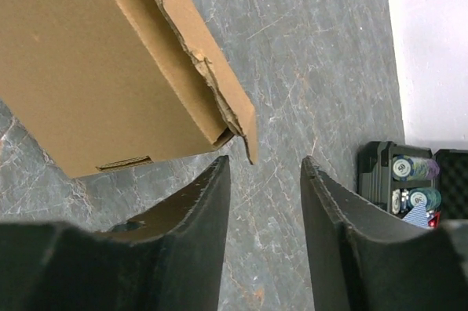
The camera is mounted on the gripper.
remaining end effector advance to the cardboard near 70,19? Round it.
0.03 meters.
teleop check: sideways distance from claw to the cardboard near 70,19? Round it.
0.08 meters to the left.
